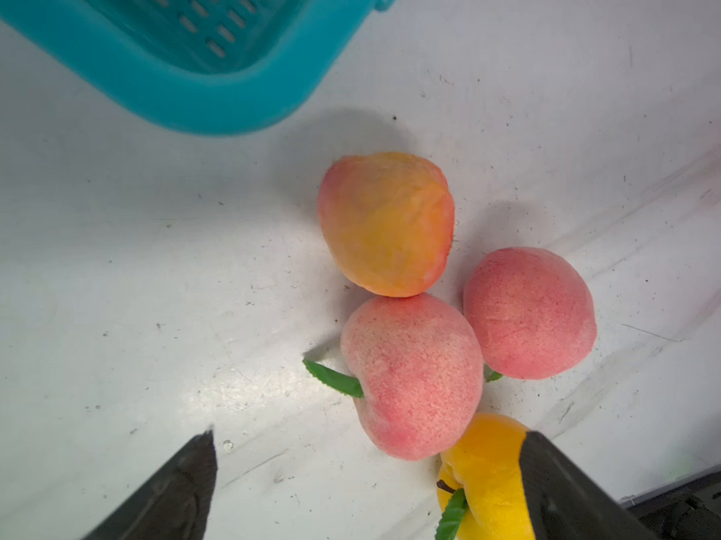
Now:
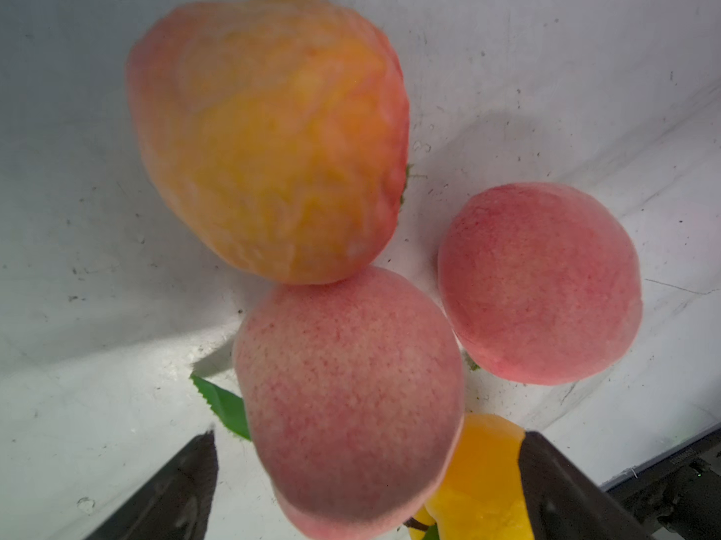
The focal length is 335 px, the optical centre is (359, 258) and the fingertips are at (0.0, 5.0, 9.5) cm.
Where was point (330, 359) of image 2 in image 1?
[411, 335]
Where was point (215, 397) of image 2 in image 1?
[323, 371]
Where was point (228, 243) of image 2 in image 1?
[366, 272]
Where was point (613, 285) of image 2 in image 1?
[572, 309]
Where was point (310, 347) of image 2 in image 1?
[400, 328]
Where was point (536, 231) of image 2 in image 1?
[525, 275]
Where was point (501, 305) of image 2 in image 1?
[504, 320]
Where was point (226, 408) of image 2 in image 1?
[332, 377]
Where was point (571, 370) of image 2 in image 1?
[550, 364]
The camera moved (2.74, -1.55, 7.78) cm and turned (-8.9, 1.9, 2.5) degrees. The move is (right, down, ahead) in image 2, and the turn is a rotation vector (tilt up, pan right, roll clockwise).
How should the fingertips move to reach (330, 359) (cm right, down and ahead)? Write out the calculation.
Match in image 1: (411, 335)
Lens distortion: small
With the camera's turn undone = (411, 335) rotated by (8.9, -1.9, -2.5) degrees = (401, 279)
Parallax in y = 279 - 359 = -80 px
Pixels from centre = 279 - 258 = 21 px
Depth = (focal length · move down - pixels from centre · move ahead) / parallax = (335 · (-1.55) - 21 · 7.78) / (-80) = (-519.25 - 163.38) / (-80) = -682.63 / (-80) = 8.5 cm
Right of the camera ≈ -0.7 cm
Down from the camera ≈ 2.4 cm
Offset = (right, down, depth) - fingertips = (-0.7, 2.4, 8.5) - (0.0, 5.0, 9.5) = (-0.7, -2.6, -1.0) cm
Is that point where the fingertips would close? no
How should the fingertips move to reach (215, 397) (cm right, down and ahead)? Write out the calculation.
Match in image 1: (323, 371)
Lens distortion: small
With the camera's turn undone = (323, 371) rotated by (8.9, -1.9, -2.5) degrees = (317, 317)
Parallax in x = 317 - 215 = 102 px
Pixels from centre = 317 - 359 = -42 px
Depth = (focal length · move right - pixels from centre · move ahead) / parallax = (335 · 2.74 - (-42) · 7.78) / 102 = (917.9 - (-326.76)) / 102 = 1244.66 / 102 = 12.2 cm
Right of the camera ≈ -5.3 cm
Down from the camera ≈ 4.8 cm
Offset = (right, down, depth) - fingertips = (-5.3, 4.8, 12.2) - (0.0, 5.0, 9.5) = (-5.3, -0.2, 2.7) cm
Is that point where the fingertips would close? no
